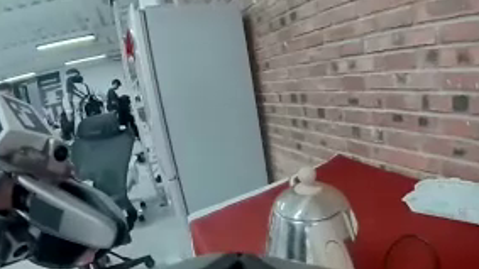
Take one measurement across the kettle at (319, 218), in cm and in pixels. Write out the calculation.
Physical span ≈ 11.5 cm
Edges: (271, 208), (357, 226)
Span in pixels = √((357 - 271)² + (226 - 208)²) = 88 px
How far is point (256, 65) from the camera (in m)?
1.390
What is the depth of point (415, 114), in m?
0.631
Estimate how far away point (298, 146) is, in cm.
120.0
